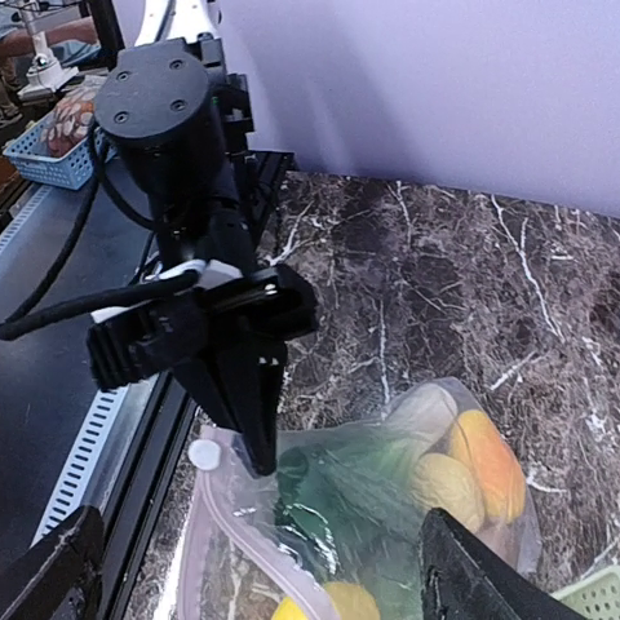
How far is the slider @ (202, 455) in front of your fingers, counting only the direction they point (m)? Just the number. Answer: 0.100
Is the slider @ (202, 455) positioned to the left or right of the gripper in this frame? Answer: left
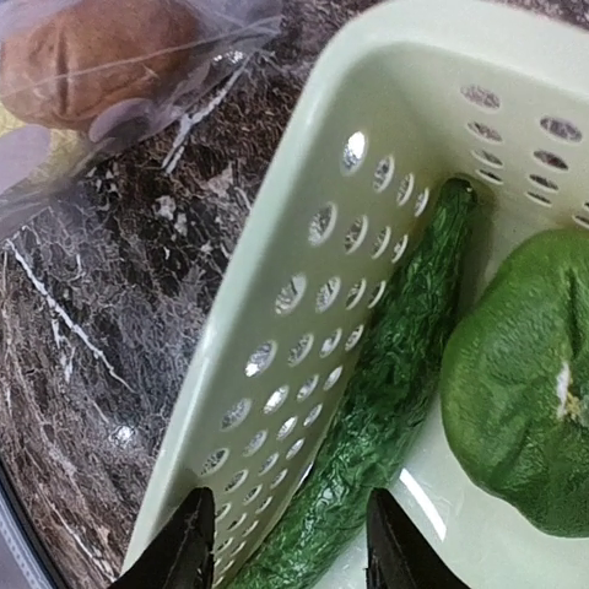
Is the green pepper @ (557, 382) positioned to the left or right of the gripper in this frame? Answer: right
